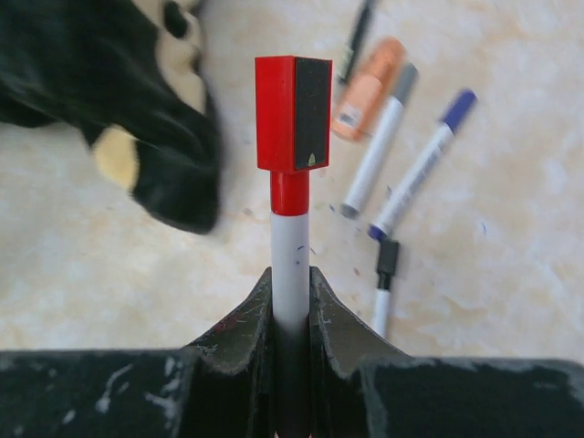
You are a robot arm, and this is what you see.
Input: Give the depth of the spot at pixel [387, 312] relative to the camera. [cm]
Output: 26.1 centimeters.
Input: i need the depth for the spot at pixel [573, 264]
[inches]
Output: 9.4 inches.
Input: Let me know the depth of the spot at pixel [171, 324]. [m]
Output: 0.297 meters.
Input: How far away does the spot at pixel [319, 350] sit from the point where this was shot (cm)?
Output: 7.5 centimeters.
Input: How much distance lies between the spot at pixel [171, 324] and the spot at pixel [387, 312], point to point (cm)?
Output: 15.9 centimeters.
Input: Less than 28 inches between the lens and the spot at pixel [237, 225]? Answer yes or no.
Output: Yes.
